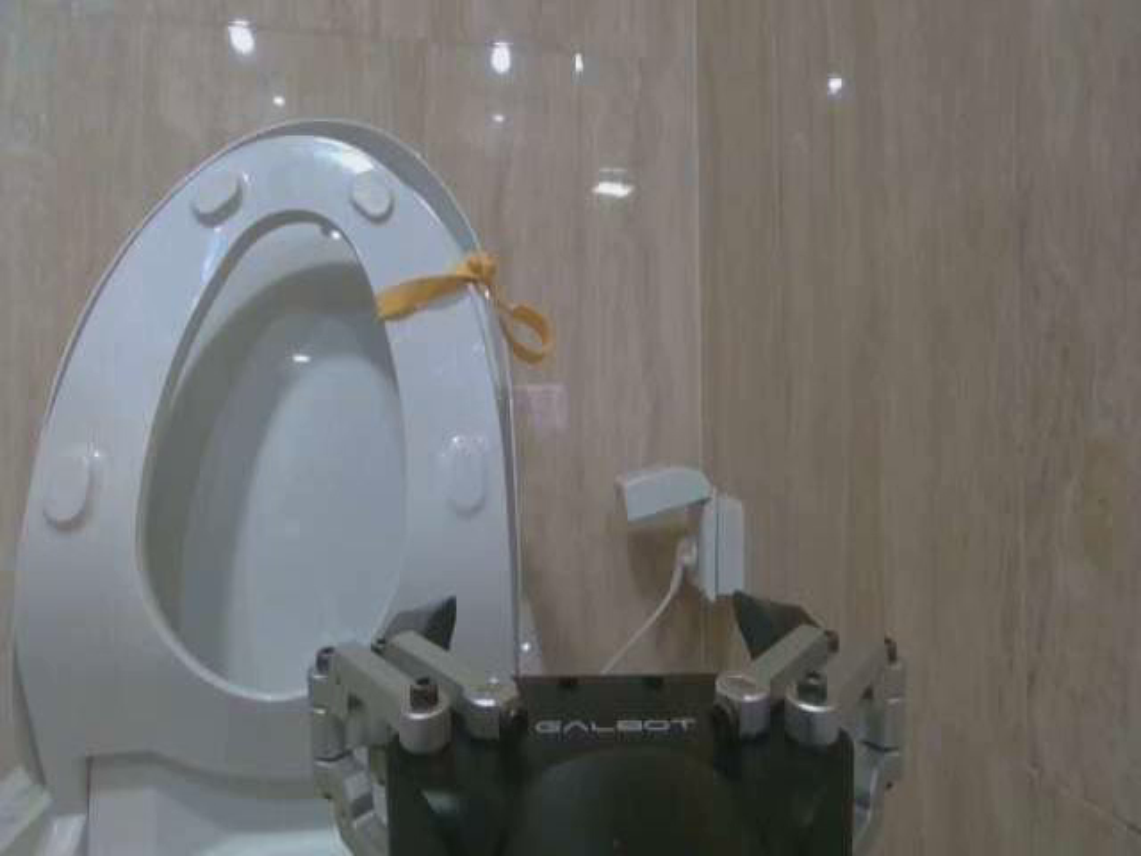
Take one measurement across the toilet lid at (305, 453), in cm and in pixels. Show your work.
Real size ≈ 36.2 cm
Endpoints: (34, 467), (510, 444)
Apparent size = √((510 - 34)² + (467 - 444)²) = 477 px
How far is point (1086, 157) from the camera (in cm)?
31.6
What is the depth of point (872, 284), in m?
0.504
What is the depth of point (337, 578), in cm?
52.8
